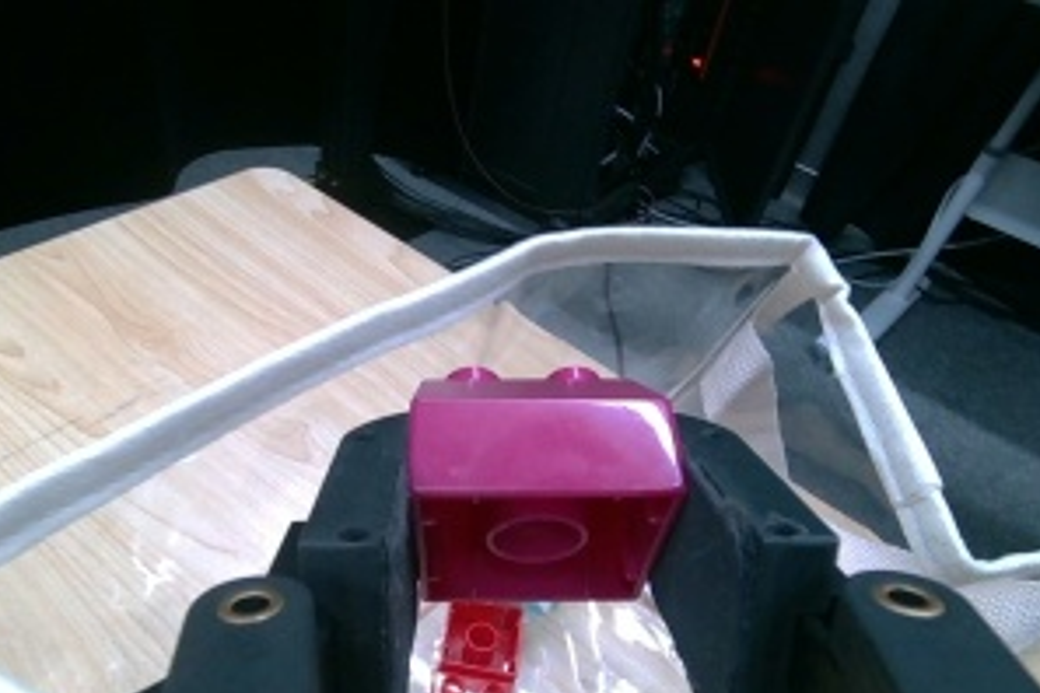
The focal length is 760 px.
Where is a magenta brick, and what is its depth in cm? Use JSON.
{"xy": [544, 484], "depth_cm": 8.8}
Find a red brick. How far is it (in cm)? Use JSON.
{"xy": [477, 684], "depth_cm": 29.7}
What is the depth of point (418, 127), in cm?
162.2
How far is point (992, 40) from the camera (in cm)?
156.4
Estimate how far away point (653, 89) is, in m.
1.80
